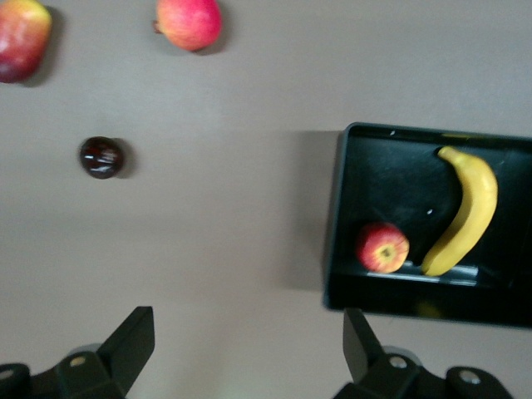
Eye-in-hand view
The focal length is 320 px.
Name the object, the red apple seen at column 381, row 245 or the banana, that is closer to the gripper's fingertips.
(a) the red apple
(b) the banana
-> a
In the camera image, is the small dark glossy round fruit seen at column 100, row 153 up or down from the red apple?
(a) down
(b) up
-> b
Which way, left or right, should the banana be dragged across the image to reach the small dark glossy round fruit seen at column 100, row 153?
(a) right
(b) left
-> b
